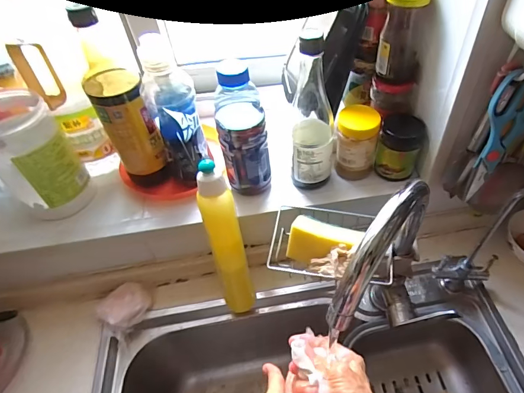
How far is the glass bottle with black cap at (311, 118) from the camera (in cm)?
53.0
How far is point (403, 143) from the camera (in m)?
0.570
